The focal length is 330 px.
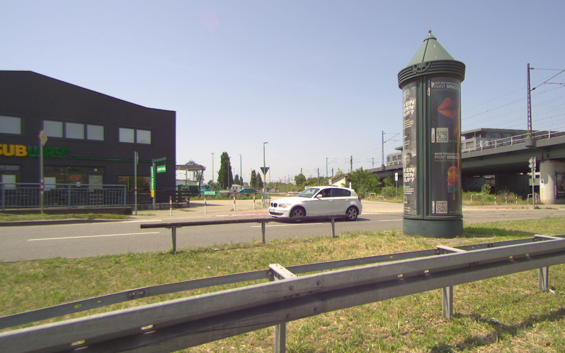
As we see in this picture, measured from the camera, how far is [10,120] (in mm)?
20933

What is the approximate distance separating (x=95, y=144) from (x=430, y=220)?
22960 millimetres

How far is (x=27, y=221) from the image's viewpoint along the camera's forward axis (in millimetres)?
11149

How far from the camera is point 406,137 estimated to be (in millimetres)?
8764

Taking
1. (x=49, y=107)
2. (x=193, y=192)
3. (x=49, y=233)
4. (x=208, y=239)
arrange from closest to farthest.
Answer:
1. (x=208, y=239)
2. (x=49, y=233)
3. (x=49, y=107)
4. (x=193, y=192)

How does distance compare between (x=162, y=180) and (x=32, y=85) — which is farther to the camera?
(x=162, y=180)

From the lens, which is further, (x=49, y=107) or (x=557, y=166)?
(x=557, y=166)

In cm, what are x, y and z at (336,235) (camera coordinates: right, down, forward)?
(139, 146, 840)

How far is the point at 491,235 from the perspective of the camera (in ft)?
26.6

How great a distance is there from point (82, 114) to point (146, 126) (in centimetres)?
416

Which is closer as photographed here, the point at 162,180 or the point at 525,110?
the point at 162,180

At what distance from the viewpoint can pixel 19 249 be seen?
6926 mm

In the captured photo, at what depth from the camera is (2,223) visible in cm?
1083

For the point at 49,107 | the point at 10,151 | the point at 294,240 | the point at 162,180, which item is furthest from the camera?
the point at 162,180

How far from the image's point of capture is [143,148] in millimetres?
25382

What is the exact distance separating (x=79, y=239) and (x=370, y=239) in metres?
7.08

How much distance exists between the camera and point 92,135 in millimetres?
23583

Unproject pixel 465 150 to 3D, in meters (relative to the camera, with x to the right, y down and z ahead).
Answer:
(26.97, -3.59, 47.29)

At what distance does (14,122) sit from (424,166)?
78.8 feet

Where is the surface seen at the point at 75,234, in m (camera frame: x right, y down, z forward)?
(-5.52, 1.49, 9.02)

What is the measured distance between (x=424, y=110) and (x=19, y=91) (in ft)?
78.2

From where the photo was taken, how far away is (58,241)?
26.0 feet

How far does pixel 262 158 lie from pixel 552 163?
43.1 meters
